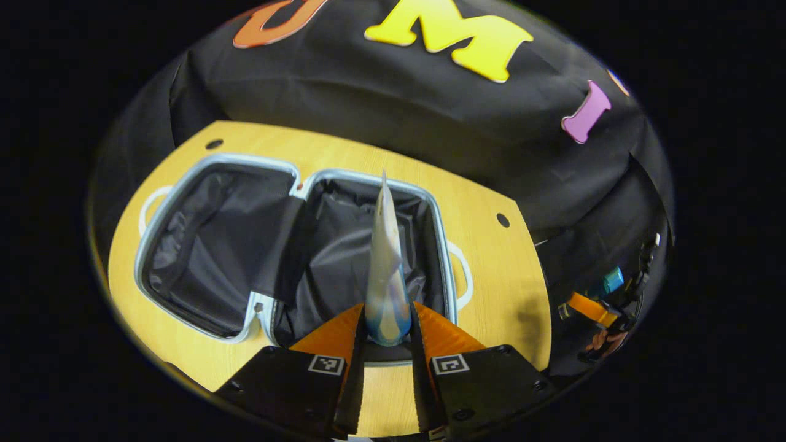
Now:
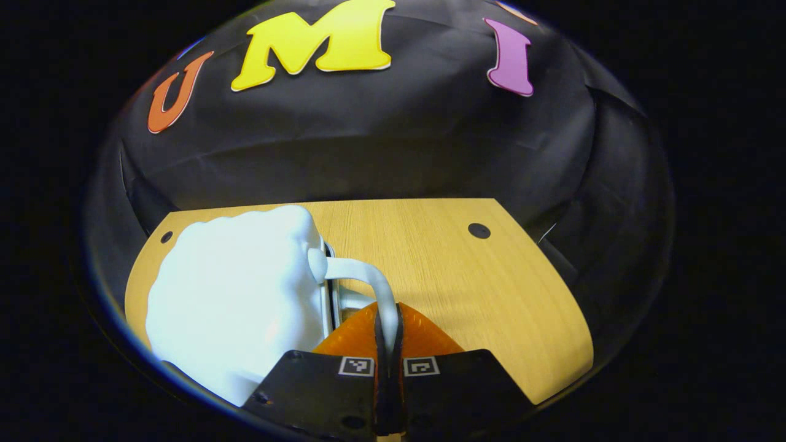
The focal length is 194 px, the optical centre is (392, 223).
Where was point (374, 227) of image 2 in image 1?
[435, 190]
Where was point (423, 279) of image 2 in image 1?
[463, 239]
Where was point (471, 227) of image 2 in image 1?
[498, 215]
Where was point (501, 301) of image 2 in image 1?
[503, 271]
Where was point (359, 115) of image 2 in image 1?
[464, 106]
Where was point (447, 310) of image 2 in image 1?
[474, 264]
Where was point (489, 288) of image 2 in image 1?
[498, 260]
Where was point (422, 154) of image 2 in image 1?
[488, 151]
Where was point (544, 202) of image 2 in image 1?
[547, 219]
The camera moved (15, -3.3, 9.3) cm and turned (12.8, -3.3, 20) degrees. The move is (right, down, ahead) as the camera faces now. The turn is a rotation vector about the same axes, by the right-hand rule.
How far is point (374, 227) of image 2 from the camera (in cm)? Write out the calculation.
Match in image 1: (435, 190)
Lens distortion: small
Corrected for the turn = (435, 190) rotated by (-12.8, 3.3, -20) degrees = (439, 218)
Disparity in x = 439 - 374 = 65 px
Pixels from centre = 439 - 392 = 47 px
Depth = (focal length * move right - pixels from centre * move ahead) / disparity = (194 * 15 - 47 * 9.3) / 65 = (2910 - 437.1) / 65 = 2472.9 / 65 = 38.0 cm
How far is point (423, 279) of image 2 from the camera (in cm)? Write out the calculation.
Match in image 1: (463, 239)
Lens distortion: too large to triangulate
Depth by eye: about 29.0 cm
